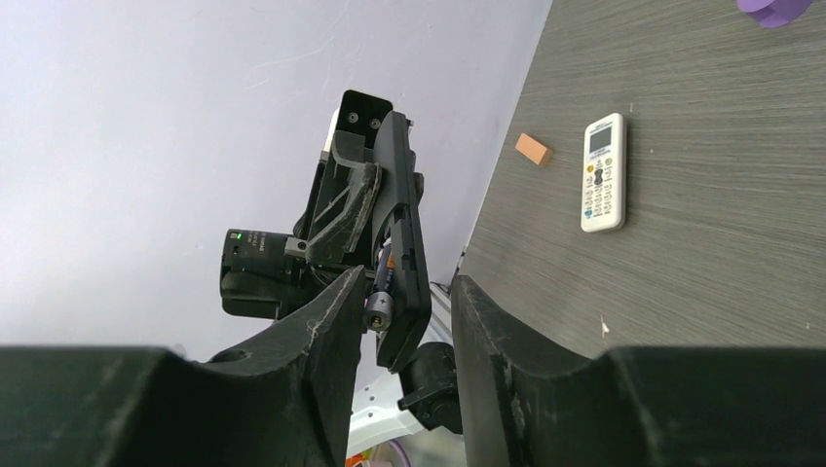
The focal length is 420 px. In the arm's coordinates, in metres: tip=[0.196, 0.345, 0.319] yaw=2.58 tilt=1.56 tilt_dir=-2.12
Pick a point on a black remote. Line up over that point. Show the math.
Black remote: at (404, 224)
Going straight down, the gripper lands at: (406, 282)
Offset right in the picture ≈ 0.003 m
Offset up in the picture ≈ 0.024 m
Picture right, in the arm's axes = (cos(yaw), sin(yaw)) = (cos(2.58), sin(2.58)) = (-0.846, 0.533)
Picture up, in the arm's axes = (-sin(yaw), cos(yaw)) = (-0.533, -0.846)
Move = offset right * picture right + offset up * picture up = 0.003 * (-0.846, 0.533) + 0.024 * (-0.533, -0.846) = (-0.015, -0.019) m
New position = tip + move = (0.196, 0.345) + (-0.015, -0.019) = (0.181, 0.326) m
Length of the move = sqrt((-0.015)^2 + (-0.019)^2) = 0.024 m
Lined up to begin with (within 0.02 m)? 0.024 >= 0.02, so no
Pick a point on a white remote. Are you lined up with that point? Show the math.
White remote: at (603, 173)
Going straight down, the gripper lands at: (406, 282)
Offset right in the picture ≈ -0.076 m (as if seen from straight overhead; perspective puts the point's pixel right of the landing spot)
Offset up in the picture ≈ 0.254 m
Picture right, in the arm's axes = (cos(yaw), sin(yaw)) = (cos(2.58), sin(2.58)) = (-0.846, 0.533)
Picture up, in the arm's axes = (-sin(yaw), cos(yaw)) = (-0.533, -0.846)
Move = offset right * picture right + offset up * picture up = -0.076 * (-0.846, 0.533) + 0.254 * (-0.533, -0.846) = (-0.071, -0.255) m
New position = tip + move = (0.196, 0.345) + (-0.071, -0.255) = (0.125, 0.090) m
Length of the move = sqrt((-0.071)^2 + (-0.255)^2) = 0.265 m
Lined up (within 0.02 m)? 0.265 >= 0.02, so no
